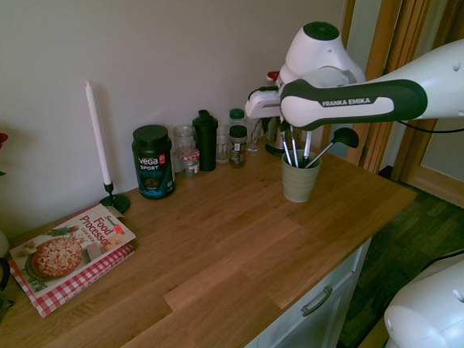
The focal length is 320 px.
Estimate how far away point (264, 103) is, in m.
0.76
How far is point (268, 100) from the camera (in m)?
0.75
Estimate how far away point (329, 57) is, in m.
0.61
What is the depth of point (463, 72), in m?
0.40
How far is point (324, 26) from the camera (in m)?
0.62
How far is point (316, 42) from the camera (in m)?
0.60
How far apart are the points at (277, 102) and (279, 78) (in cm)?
6.4
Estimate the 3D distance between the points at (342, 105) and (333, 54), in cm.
14.2
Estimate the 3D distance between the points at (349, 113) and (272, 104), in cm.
27.6
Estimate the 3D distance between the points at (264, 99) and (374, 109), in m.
0.30
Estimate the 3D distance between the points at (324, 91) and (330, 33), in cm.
14.7
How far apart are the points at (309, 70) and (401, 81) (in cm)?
22.3
